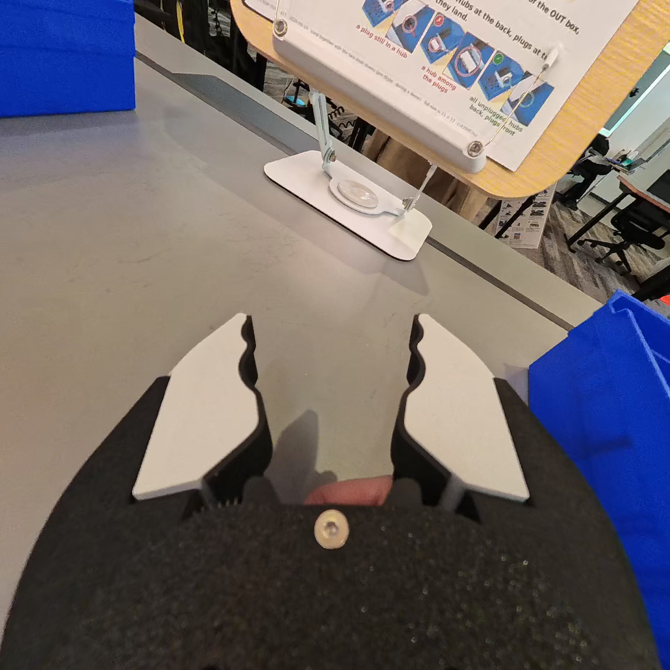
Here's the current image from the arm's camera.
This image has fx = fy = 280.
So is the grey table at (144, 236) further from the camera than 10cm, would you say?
Yes
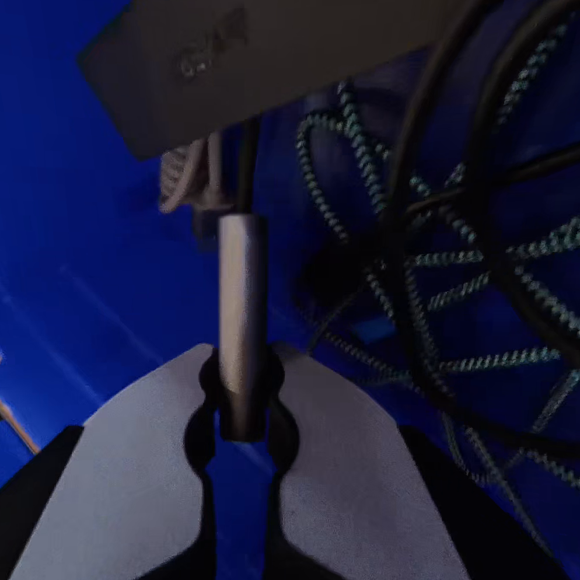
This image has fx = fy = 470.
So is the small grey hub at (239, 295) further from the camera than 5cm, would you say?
Yes
